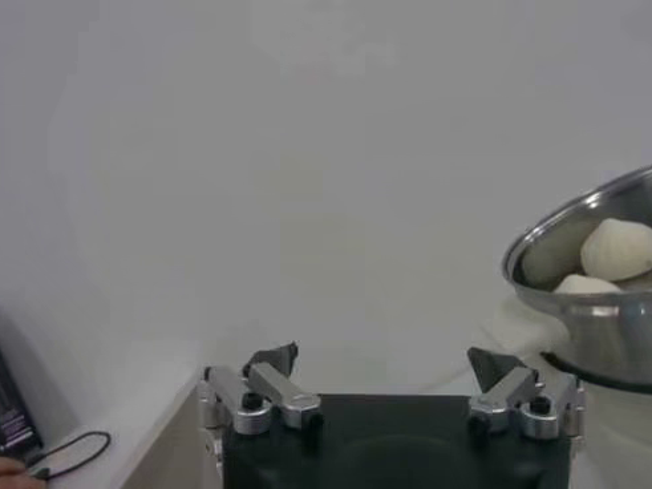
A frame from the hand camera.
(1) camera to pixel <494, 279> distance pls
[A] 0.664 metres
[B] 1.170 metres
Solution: [A] 0.664 metres
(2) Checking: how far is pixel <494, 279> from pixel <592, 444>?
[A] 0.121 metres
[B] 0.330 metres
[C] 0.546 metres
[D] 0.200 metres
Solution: [B] 0.330 metres
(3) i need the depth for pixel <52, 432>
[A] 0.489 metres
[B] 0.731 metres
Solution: [B] 0.731 metres
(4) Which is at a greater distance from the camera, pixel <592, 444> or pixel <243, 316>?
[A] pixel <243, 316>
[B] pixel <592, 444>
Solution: [A] pixel <243, 316>
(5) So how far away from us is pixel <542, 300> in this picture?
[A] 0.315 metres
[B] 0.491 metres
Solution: [A] 0.315 metres
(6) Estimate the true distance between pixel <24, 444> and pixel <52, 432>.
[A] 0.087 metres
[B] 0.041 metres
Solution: [B] 0.041 metres
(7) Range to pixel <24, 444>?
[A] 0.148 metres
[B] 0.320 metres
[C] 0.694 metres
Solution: [C] 0.694 metres
